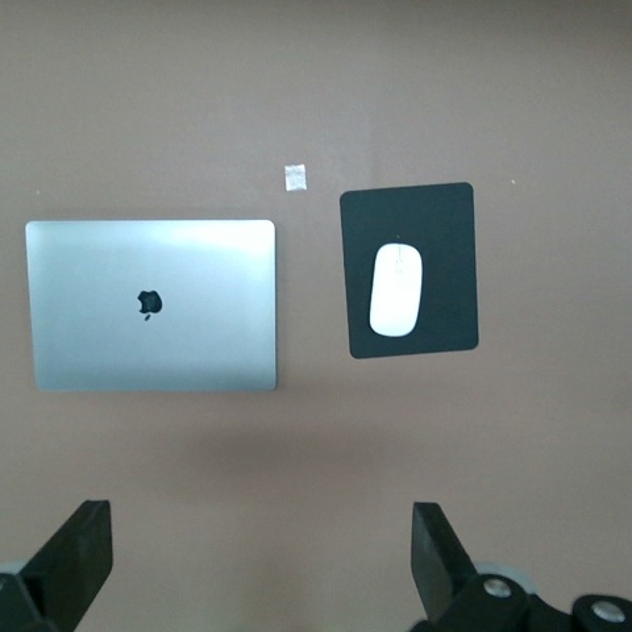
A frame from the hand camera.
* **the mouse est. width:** 5.9 centimetres.
